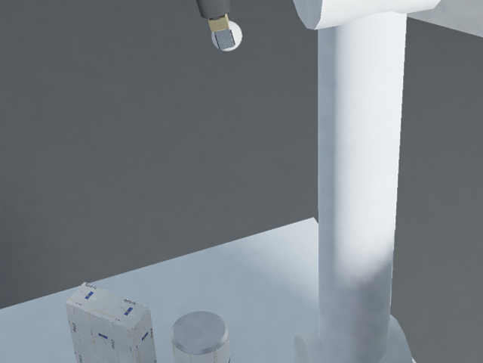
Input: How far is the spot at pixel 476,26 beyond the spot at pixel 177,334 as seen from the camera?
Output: 2.33 m
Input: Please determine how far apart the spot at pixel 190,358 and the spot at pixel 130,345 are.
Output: 0.09 m
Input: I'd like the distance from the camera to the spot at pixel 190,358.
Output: 1.30 m
